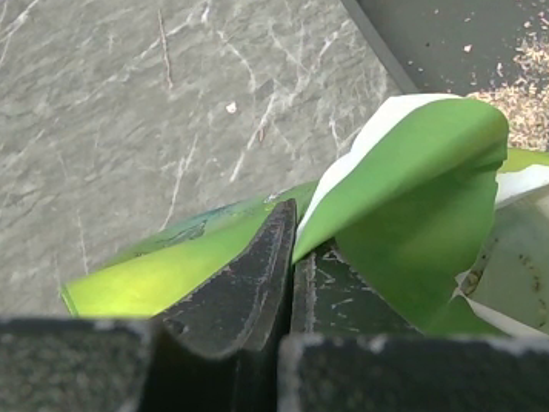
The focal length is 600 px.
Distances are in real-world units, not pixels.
> how far is it the spot at <88, 271> to the spot at <94, 200>
No need to be exact. Tell me briefly.
It comes to 0.06 meters.
> Which is nearest the camera out of the spot at <299, 320> and the spot at <440, 20>? Tell me briefly.
The spot at <299, 320>.
> Distance from the spot at <202, 139> to the spot at <299, 320>? No need to be exact. Tell me briefly.
Somewhere around 0.41 meters.
> Less than 0.96 meters from the camera: is that where the spot at <94, 200> is? True or false?
true
> Depth to the spot at <202, 139>, please. No need to be exact. Tell me briefly.
0.48 meters.
> How much is the distance from the spot at <446, 83> to the spot at <139, 189>? No need to be exact. Tell me briefly.
It comes to 0.25 meters.
> For this image, determine the depth of the spot at <446, 83>. No need to be exact. Tell me briefly.
It's about 0.43 meters away.
> Does the spot at <139, 189> sit beyond the 1 meter mark from the camera? True or false?
false
